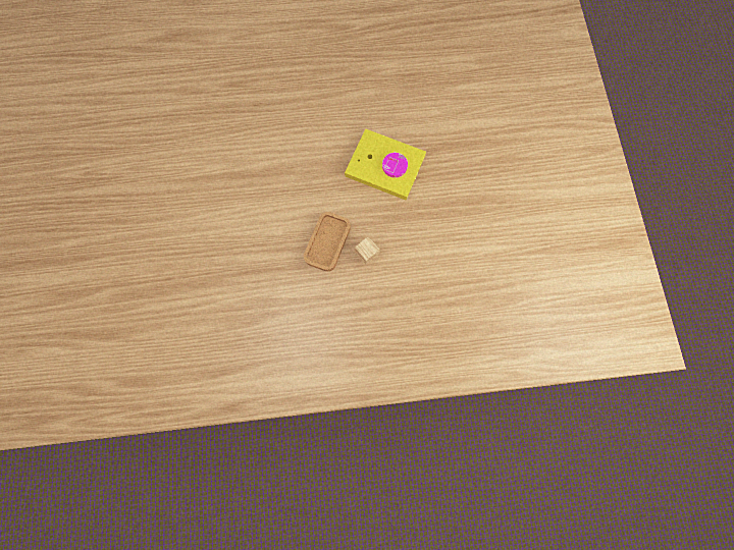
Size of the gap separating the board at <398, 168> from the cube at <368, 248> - 10cm
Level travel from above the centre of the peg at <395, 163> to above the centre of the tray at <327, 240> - 19cm
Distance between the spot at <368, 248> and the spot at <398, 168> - 16cm
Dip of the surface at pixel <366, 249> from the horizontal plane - 1 degree
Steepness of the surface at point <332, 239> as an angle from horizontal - 1 degree
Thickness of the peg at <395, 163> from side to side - 5cm
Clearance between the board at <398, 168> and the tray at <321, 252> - 8cm
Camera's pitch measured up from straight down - 13 degrees
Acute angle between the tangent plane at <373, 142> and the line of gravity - 90 degrees
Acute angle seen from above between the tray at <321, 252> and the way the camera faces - 19 degrees
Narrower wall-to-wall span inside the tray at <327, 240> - 5cm
